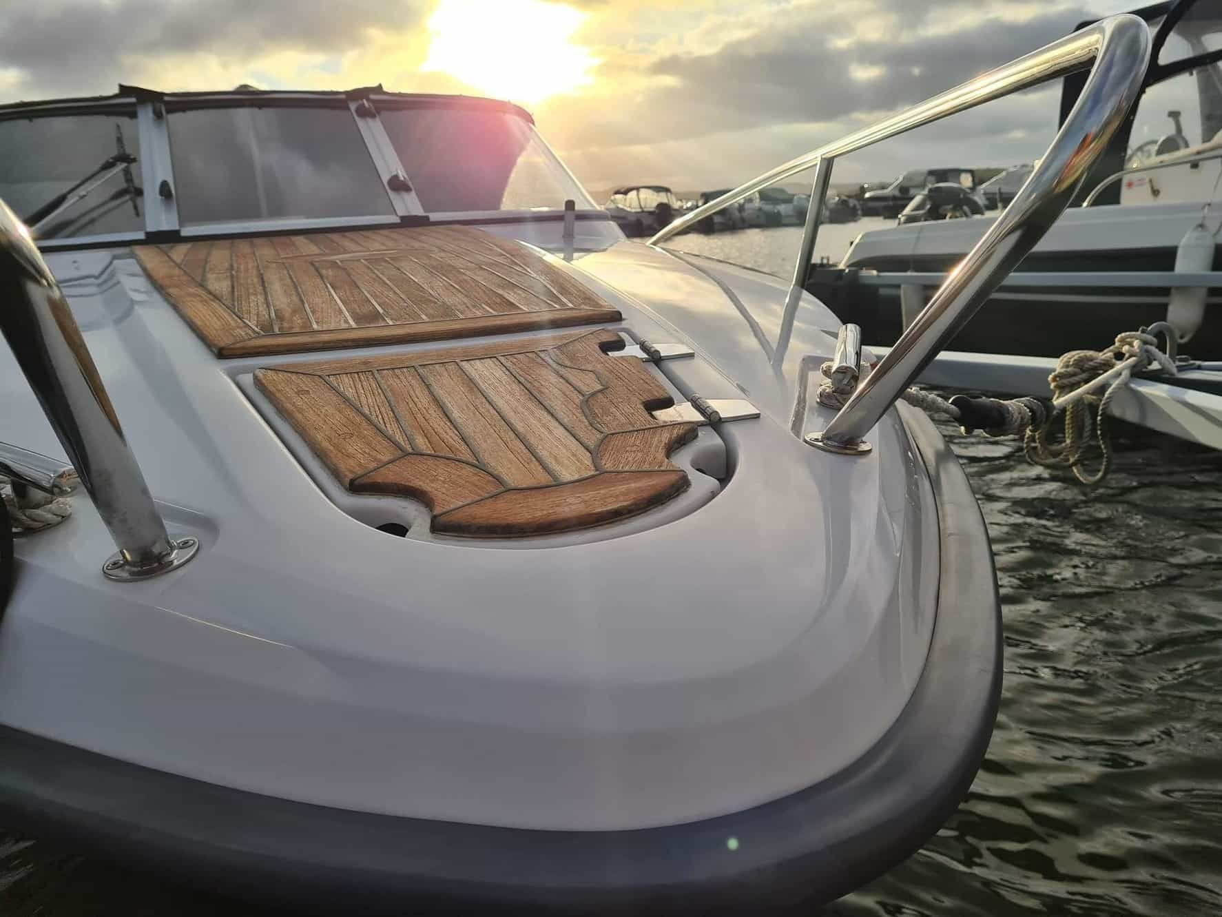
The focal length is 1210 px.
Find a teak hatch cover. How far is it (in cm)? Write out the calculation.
Pixel: (364, 289)
Edges: (156, 285), (617, 314)
Size in the image = sqrt((617 - 156)^2 + (314 - 285)^2) = 462 px
True size: about 86.0 cm
Distance from the camera = focal length * true size / size in the image = 1210 * 86.0 / 462 = 225.2 cm
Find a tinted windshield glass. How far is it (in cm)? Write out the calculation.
Pixel: (273, 165)
Edges: (173, 156), (375, 173)
Size in the image = sqrt((375 - 173)^2 + (173 - 156)^2) = 203 px
True size: about 49.7 cm
Distance from the camera = focal length * true size / size in the image = 1210 * 49.7 / 203 = 296.2 cm
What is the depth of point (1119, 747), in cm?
226.4
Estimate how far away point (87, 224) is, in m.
2.764
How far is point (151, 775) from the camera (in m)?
1.451
